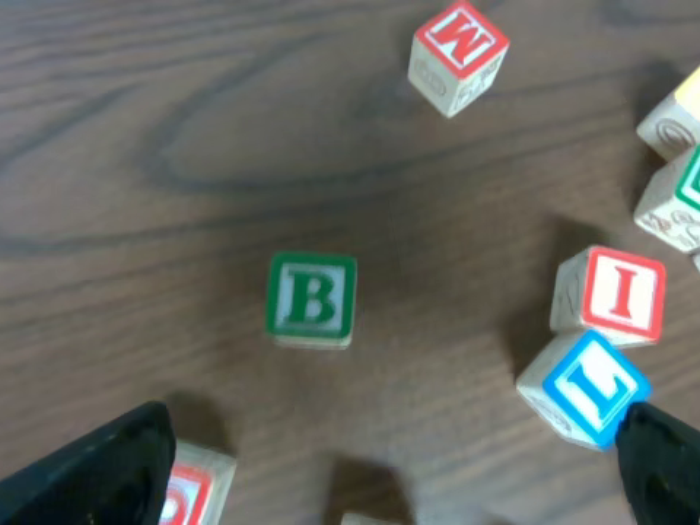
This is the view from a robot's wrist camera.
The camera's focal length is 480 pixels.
From the viewpoint of this photo, pixel x=86, y=461 is 7.8cm away.
The distance between the camera and pixel x=578, y=156 comes out to 21.3cm.
From where the picture was taken, pixel x=374, y=323 is about 19.6cm away.
Of pixel x=458, y=397 and pixel x=21, y=43, the camera is closer to pixel x=458, y=397.
Measured point to point, pixel x=86, y=461 and pixel x=21, y=43 are 22.9cm apart.
Relative to the camera, pixel x=314, y=145 sits at a depth of 21.6cm.
Straight-line distance, pixel x=306, y=430 to pixel x=374, y=323: 5.0cm.
